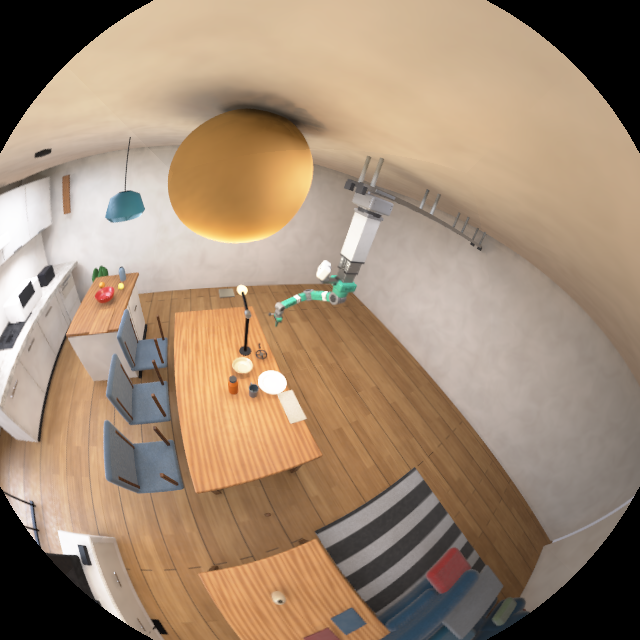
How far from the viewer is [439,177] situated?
3.144 ft

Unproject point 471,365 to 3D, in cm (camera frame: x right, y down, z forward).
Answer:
(252.8, 75.9, 296.2)

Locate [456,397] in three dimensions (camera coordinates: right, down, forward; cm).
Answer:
(245.1, 139.2, 319.9)

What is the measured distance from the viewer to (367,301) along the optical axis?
5036 mm

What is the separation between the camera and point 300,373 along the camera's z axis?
3002 millimetres

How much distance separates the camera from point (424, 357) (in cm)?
380.3

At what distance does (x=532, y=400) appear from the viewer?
1974 millimetres

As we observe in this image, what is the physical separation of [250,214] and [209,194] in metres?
0.187

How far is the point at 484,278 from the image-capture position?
266.3 cm

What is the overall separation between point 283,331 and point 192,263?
2.154m

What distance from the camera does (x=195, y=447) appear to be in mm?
1197

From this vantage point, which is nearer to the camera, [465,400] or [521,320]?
[521,320]

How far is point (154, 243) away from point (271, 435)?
11.784 feet

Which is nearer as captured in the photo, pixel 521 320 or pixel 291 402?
pixel 291 402

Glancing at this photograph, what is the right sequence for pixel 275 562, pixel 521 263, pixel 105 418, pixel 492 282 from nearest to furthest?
1. pixel 275 562
2. pixel 105 418
3. pixel 521 263
4. pixel 492 282

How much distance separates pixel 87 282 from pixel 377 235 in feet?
20.269

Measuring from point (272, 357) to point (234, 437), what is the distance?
91.3cm

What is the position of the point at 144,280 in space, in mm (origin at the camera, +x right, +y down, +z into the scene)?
(-3293, -741, 3102)

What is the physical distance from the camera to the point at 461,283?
119.32 inches

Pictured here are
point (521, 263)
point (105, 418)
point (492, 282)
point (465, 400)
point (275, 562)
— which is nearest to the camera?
point (275, 562)

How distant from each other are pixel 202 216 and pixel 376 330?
408.1cm

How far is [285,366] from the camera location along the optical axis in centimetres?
302.5
